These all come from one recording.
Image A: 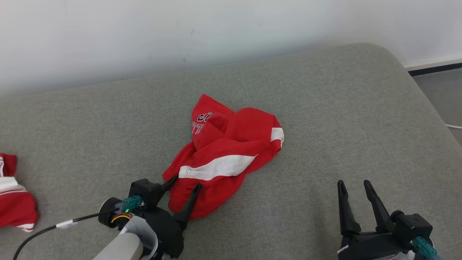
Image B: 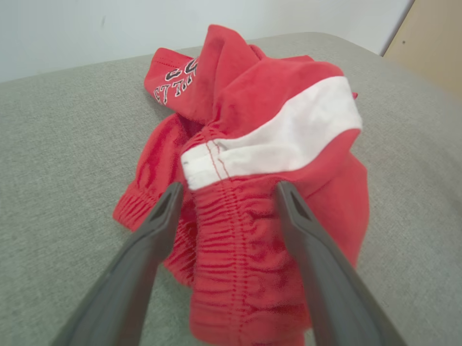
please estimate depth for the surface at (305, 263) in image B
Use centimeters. 7.4 cm
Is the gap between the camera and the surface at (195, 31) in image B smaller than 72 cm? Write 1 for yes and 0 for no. 1
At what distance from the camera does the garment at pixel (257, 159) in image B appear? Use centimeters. 11.8 cm
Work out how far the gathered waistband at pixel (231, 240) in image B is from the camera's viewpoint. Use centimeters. 10.4 cm
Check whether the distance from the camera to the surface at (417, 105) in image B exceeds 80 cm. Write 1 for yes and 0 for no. 0
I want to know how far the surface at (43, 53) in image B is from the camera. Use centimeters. 36.9 cm
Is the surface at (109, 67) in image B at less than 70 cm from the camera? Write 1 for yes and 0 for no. 1
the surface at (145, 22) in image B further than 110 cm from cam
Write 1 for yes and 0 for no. 0
